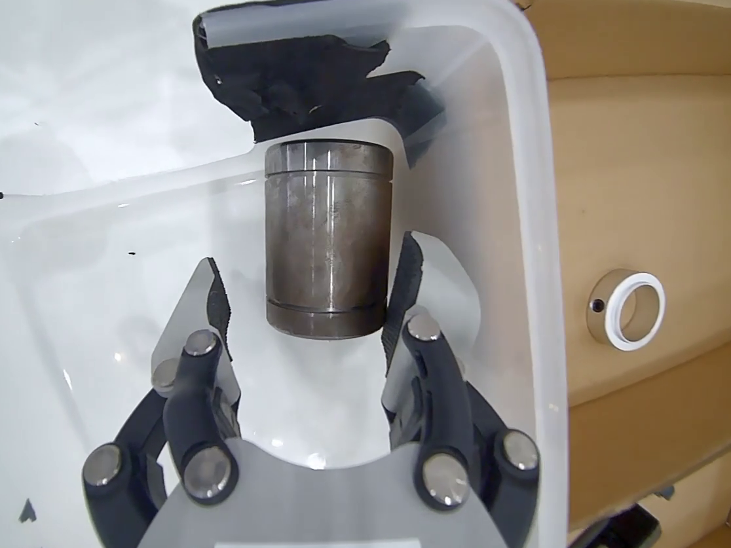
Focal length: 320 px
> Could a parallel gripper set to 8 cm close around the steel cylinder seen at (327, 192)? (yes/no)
Yes.
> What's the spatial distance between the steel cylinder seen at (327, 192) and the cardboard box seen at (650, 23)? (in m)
roughly 0.154 m
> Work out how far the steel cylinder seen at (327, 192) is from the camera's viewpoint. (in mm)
I'd say 106 mm.
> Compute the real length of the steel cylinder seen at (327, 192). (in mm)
Maybe 68 mm.
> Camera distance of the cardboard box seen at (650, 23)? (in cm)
About 11.4 cm.
